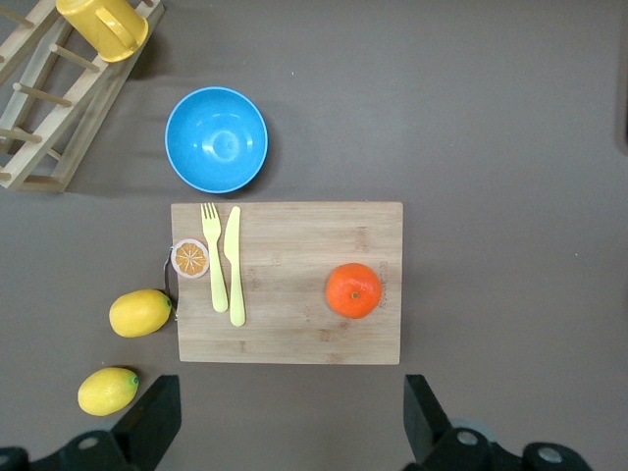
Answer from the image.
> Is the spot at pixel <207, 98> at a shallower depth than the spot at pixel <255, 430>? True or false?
true
